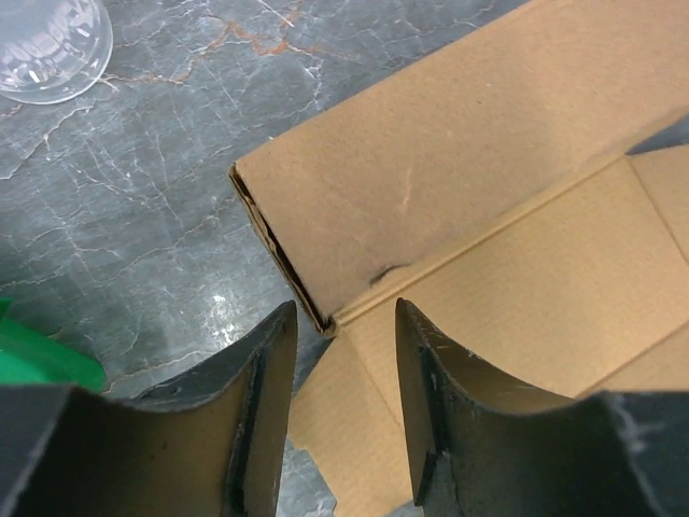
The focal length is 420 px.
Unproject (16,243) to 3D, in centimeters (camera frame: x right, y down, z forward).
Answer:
(-15.3, -0.7, 19.1)

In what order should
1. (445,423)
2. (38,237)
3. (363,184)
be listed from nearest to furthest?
(445,423), (363,184), (38,237)

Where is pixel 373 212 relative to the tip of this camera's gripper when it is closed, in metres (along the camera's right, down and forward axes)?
(0.008, -0.031, -0.042)

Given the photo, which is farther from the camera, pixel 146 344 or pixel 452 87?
pixel 146 344

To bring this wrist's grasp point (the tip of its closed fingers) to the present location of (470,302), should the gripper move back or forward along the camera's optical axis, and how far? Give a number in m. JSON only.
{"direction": "forward", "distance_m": 0.056}

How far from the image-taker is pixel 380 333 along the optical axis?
0.662 feet

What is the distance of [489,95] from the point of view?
0.11 metres

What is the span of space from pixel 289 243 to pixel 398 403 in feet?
0.41

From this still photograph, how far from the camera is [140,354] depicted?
193 mm

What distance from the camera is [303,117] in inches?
8.01

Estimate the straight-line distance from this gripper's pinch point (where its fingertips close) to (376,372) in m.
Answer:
0.06

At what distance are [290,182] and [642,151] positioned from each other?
20.2cm

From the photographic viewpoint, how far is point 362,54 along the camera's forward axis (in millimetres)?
207

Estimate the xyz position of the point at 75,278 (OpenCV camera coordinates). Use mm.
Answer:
(-126, 9, 192)

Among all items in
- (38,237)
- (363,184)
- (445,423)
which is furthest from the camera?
(38,237)

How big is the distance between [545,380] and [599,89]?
0.14m

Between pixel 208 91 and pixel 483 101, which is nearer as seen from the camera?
pixel 483 101

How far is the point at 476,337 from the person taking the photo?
0.20 m

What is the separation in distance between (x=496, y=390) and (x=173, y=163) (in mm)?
178

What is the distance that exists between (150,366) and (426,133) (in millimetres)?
162

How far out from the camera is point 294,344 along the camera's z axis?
144 mm

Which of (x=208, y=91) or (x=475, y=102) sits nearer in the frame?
(x=475, y=102)

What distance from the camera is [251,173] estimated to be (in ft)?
0.36

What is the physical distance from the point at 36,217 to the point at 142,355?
0.08 m

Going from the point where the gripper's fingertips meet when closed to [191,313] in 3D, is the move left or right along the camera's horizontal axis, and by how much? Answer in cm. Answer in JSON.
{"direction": "left", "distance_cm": 7.2}

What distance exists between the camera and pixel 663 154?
21.8cm

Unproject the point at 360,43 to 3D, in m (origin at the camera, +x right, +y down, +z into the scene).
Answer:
(0.004, -0.107, 0.207)
